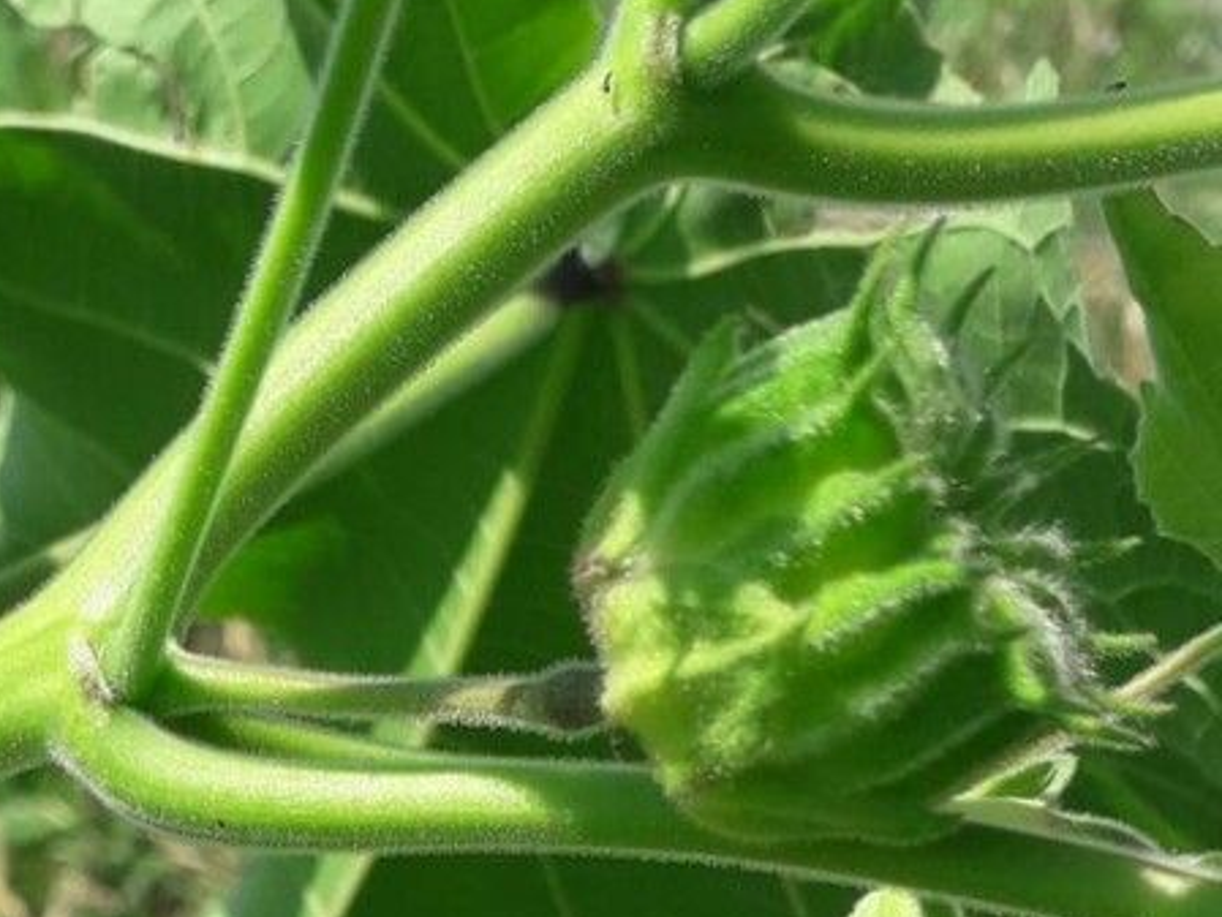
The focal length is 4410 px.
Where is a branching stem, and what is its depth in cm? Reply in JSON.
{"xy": [254, 330], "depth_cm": 16.6}
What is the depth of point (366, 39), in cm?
15.9
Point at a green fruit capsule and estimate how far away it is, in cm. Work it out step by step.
Pixel: (828, 583)
Opposite edges: (785, 333), (872, 839)
Apparent size = sqrt((872 - 785)^2 + (839 - 333)^2) = 513 px
Physical size ≈ 1.9 cm
Distance = focal length * physical size / apparent size = 4410 * 1.9 / 513 = 16.3 cm
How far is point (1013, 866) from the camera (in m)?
0.165
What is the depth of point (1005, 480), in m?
0.165
